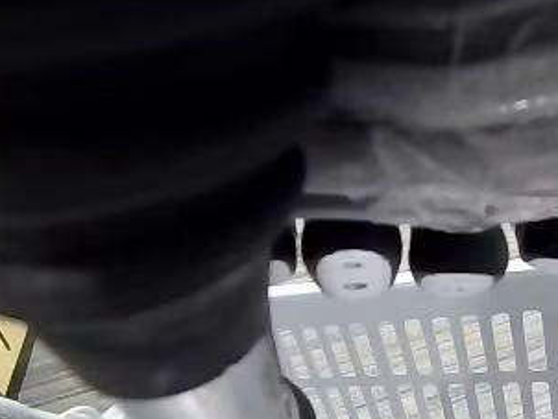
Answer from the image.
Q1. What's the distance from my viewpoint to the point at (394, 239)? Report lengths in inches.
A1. 4.2 inches.

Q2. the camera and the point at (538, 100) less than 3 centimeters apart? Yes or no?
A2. No.

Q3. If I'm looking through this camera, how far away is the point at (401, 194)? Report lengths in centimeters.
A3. 7.7 centimeters.

